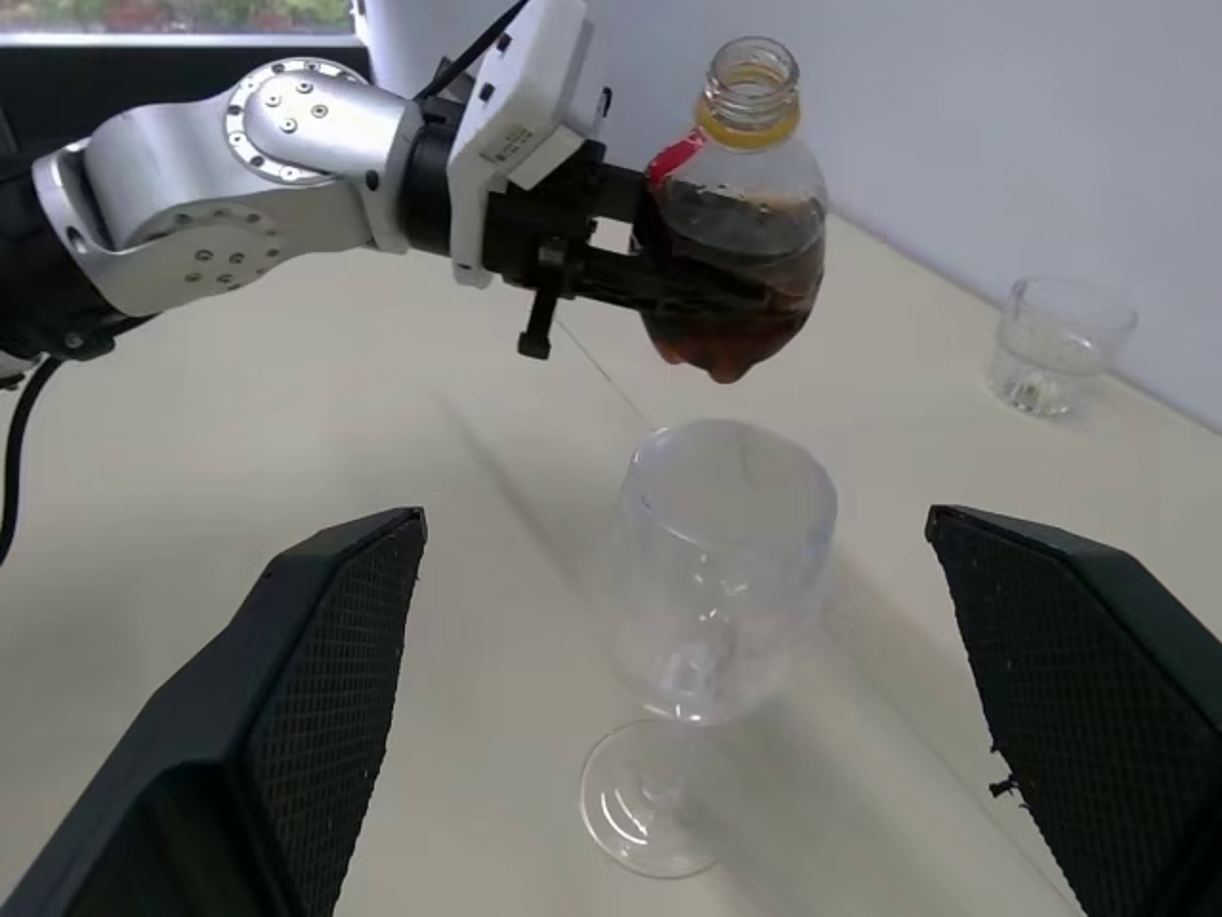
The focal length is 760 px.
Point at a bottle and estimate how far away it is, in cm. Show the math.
Pixel: (736, 190)
Edges: (657, 209), (825, 211)
Apparent size = sqrt((825 - 657)^2 + (211 - 209)^2) = 168 px
Physical size ≈ 5.8 cm
Distance from the camera = focal length * physical size / apparent size = 760 * 5.8 / 168 = 26.2 cm
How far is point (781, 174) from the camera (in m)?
0.248
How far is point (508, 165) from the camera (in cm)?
22.4
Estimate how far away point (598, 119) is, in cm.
21.8
